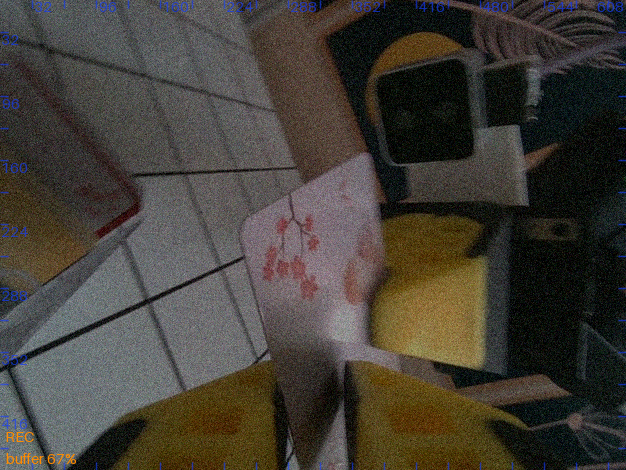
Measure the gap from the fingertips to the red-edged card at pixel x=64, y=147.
~173 mm.

